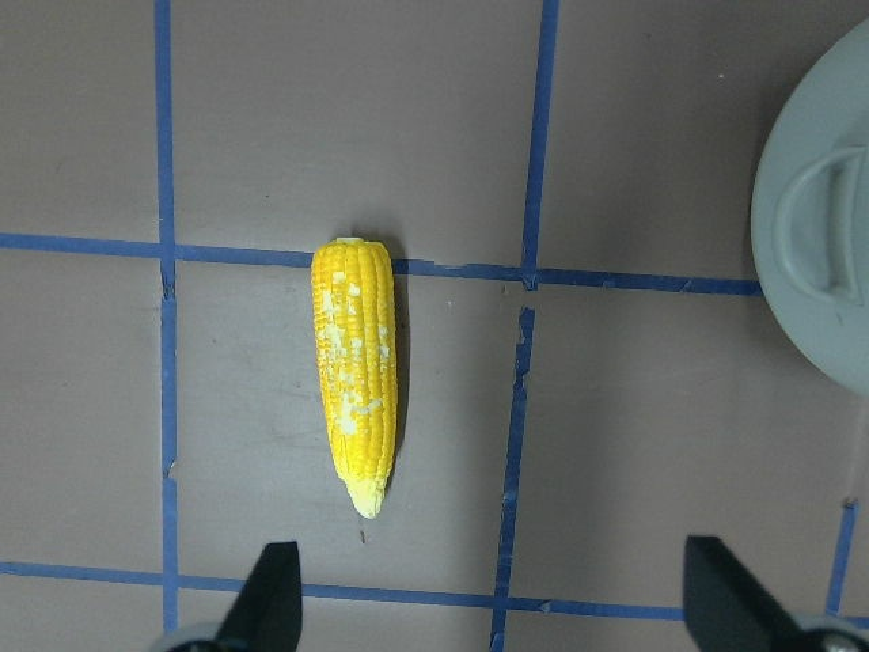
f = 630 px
Is the gripper to the left of the corn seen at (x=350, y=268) in the image? (yes/no) no
how far do I still have to push forward to be even with the corn
Answer in cm. about 21.7 cm
Point the gripper at the corn: going by the camera picture, up or down? up
